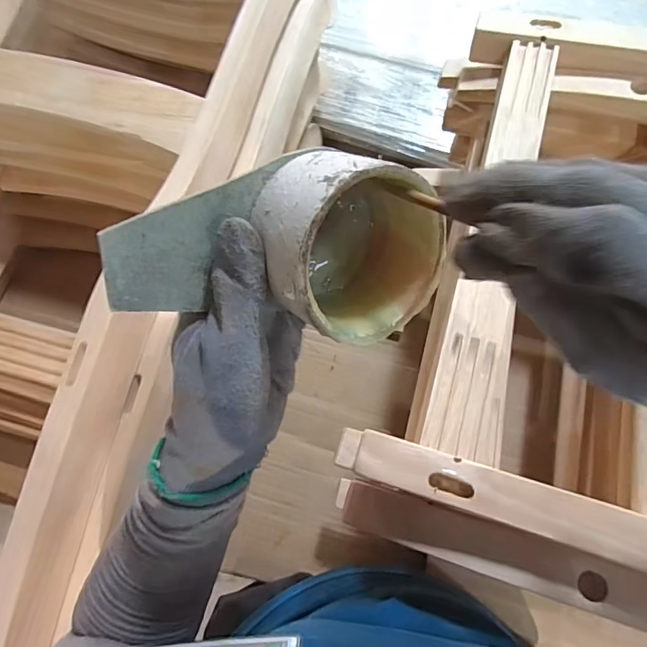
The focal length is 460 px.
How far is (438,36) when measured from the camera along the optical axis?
79.2 cm

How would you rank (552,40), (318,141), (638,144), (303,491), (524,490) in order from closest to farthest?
(524,490), (552,40), (638,144), (303,491), (318,141)

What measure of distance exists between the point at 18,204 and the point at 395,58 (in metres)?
0.637

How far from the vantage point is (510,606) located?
1.814 ft

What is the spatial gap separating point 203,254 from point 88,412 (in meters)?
0.250

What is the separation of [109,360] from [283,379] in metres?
0.214

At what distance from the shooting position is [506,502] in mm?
298

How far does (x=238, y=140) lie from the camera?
485mm

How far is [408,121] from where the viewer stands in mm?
727

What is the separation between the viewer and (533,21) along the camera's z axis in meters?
0.433

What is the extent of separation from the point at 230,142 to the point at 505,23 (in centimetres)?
29.8

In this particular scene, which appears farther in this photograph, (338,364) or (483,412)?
(338,364)

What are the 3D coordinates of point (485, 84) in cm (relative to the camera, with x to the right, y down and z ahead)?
(16.7, -24.6, 46.0)

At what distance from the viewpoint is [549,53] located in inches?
16.69

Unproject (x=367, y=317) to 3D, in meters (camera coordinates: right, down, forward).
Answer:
(0.022, -0.003, 0.226)

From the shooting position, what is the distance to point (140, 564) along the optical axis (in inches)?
10.72

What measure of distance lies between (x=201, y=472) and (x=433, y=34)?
858mm

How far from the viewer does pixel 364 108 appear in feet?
2.395

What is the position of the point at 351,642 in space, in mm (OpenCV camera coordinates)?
(15, 170, 254)

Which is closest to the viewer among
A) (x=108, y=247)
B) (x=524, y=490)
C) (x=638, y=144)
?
(x=108, y=247)

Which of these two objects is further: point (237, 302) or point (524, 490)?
point (524, 490)

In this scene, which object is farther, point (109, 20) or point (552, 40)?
point (109, 20)

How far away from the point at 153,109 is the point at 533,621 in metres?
0.719
